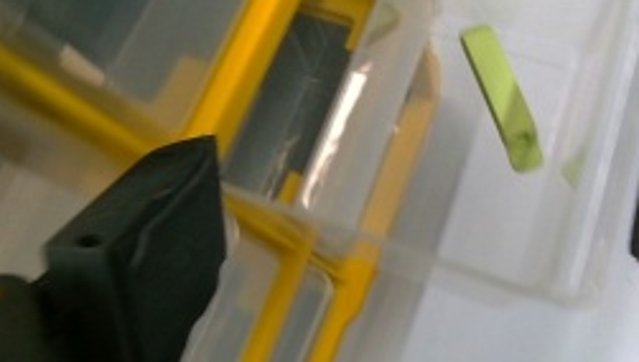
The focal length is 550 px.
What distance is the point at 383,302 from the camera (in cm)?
32.8

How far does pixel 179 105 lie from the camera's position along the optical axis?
140 millimetres

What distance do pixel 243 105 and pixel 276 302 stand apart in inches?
3.74

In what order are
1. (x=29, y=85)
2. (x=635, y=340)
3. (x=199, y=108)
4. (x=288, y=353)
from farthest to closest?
(x=635, y=340)
(x=288, y=353)
(x=199, y=108)
(x=29, y=85)

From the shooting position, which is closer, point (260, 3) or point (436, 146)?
point (260, 3)

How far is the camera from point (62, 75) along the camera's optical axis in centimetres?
10.3

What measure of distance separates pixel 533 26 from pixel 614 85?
7.7 cm

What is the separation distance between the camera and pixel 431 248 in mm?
331

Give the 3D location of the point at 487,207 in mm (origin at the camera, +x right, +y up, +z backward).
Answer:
(103, -16, -329)

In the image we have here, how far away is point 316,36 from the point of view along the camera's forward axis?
27.3 centimetres

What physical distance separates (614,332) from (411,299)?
116 millimetres

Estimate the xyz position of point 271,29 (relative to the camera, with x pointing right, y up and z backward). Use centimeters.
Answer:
(-1.3, 4.2, -15.5)

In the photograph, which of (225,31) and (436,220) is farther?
(436,220)

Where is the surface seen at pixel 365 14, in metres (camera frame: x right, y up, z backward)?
(0.022, 0.078, -0.257)

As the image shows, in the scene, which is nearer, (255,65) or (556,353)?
(255,65)

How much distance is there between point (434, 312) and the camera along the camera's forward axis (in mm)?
319

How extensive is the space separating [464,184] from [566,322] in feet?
0.33

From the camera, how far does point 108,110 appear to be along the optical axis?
11.5 cm

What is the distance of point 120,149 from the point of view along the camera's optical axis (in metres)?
0.12

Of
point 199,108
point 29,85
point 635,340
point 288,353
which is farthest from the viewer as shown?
point 635,340

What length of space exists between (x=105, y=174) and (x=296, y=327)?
5.04 inches

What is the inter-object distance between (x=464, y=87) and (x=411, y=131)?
58 mm

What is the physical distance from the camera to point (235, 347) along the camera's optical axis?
8.27 inches
